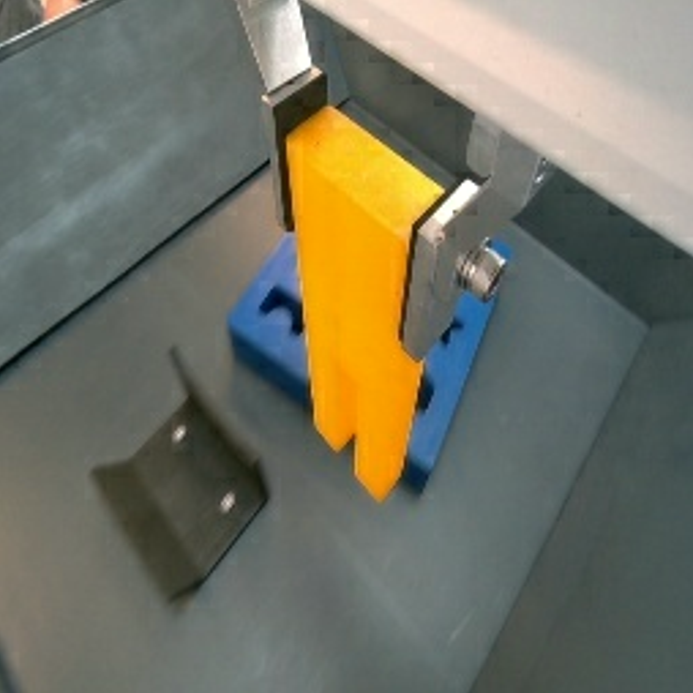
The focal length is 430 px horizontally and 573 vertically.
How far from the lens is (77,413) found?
1.432ft

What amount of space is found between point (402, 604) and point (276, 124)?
0.34 m

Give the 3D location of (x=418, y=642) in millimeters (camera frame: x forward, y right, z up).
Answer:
(361, 61, -189)

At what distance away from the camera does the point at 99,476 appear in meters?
0.38

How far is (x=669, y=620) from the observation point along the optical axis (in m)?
0.30

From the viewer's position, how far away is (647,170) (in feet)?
0.20

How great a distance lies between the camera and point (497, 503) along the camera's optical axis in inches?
16.24

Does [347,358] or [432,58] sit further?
[347,358]

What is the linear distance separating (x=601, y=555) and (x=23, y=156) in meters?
0.65

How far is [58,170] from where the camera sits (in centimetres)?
47.4

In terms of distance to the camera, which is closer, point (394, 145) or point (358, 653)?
point (358, 653)

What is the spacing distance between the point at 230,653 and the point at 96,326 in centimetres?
31.2

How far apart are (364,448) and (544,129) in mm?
149

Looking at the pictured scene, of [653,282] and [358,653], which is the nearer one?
[358,653]

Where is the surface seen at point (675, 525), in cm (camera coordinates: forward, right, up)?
(33.7, 25.9, -10.6)

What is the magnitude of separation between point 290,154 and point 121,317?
0.43 m

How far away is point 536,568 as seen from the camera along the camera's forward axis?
38.2 cm

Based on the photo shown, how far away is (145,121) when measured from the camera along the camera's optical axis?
0.52 meters

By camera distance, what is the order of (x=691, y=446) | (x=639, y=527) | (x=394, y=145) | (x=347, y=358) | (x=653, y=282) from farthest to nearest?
(x=394, y=145) → (x=653, y=282) → (x=691, y=446) → (x=639, y=527) → (x=347, y=358)

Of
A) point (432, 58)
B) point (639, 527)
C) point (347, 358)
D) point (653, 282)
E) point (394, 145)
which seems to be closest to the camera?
point (432, 58)

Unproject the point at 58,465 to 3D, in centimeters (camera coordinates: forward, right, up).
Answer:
(41.3, -28.5, -8.8)

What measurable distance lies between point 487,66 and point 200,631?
1.279 ft

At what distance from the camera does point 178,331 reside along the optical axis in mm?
483
